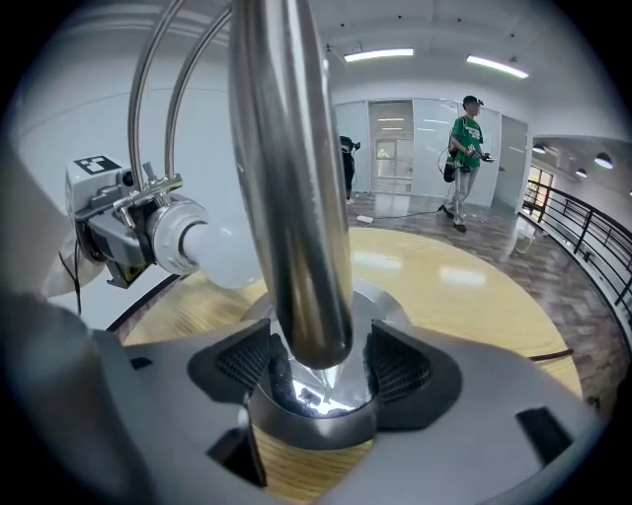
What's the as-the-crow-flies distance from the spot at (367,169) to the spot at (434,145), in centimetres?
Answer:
178.8
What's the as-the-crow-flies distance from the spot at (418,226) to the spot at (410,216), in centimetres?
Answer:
39.4
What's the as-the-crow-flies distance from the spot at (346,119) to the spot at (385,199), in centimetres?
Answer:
246.8
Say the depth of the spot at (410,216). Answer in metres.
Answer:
2.169
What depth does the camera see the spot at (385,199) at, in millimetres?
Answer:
3133
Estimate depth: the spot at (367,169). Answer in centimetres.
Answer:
367.2
